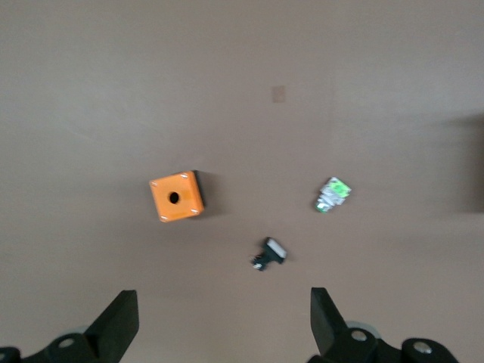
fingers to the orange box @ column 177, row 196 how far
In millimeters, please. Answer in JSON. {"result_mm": 381}
